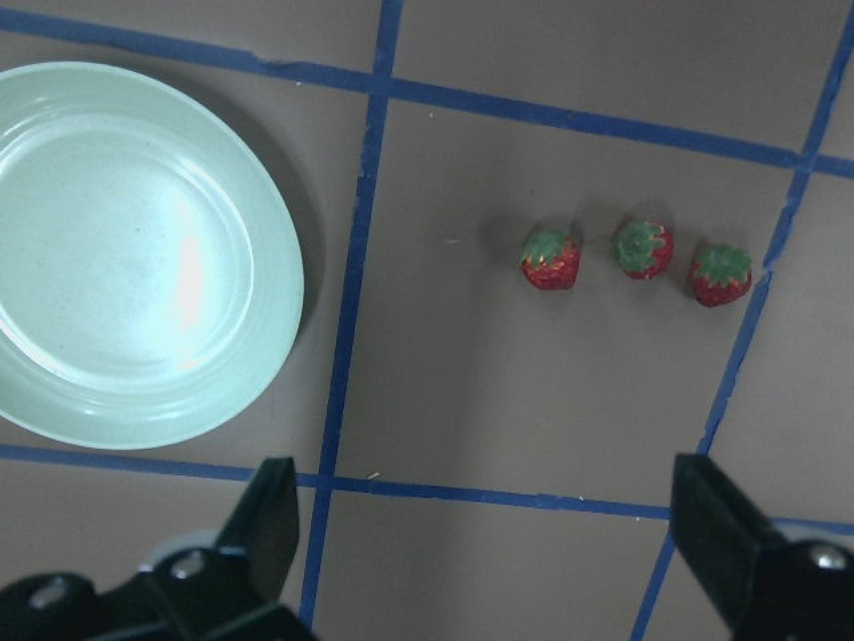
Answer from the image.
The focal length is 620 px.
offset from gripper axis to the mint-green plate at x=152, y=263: left by 16.8 cm, up by 3.1 cm
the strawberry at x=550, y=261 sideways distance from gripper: right by 4.3 cm
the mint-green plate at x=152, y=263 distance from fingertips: 24.8 cm
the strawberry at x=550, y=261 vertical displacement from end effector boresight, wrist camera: up by 3.3 cm
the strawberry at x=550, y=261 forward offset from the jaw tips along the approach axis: 17.9 cm
